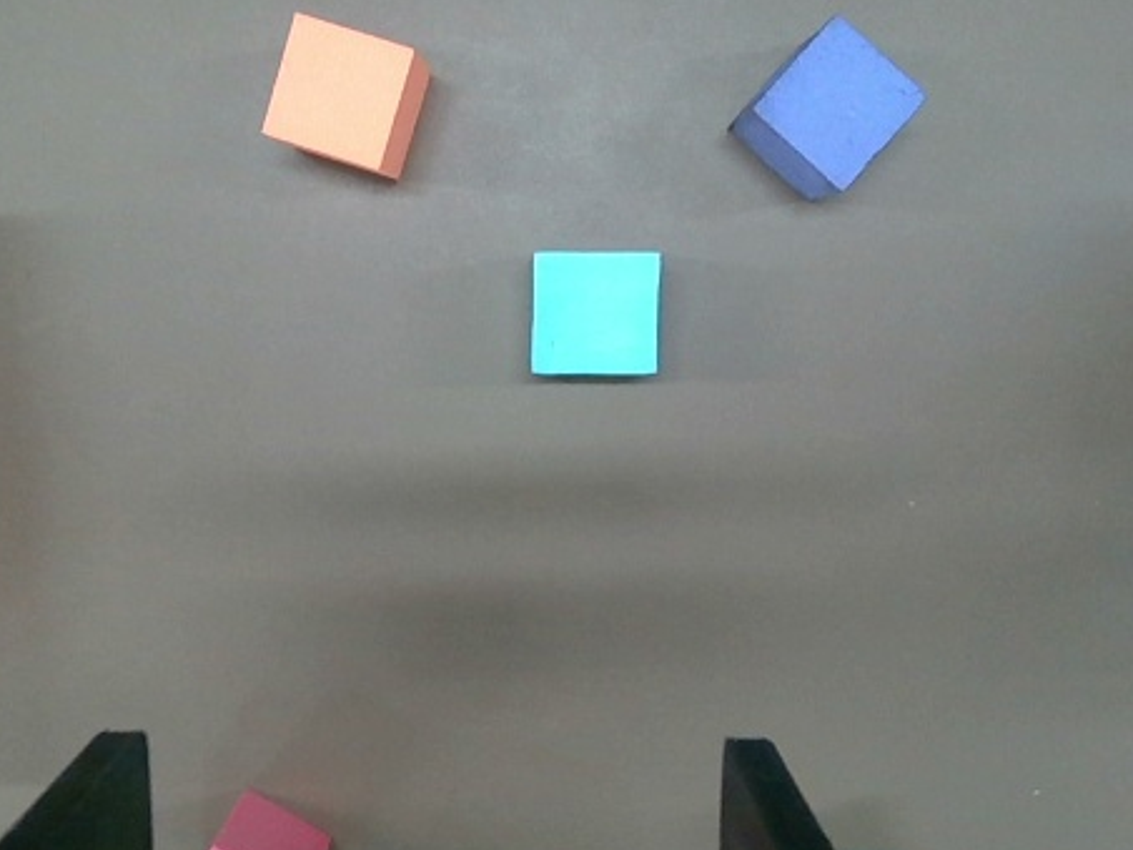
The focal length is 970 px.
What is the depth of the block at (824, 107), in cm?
45.5
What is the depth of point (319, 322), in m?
0.534
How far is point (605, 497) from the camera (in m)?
0.540
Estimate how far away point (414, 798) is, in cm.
56.5
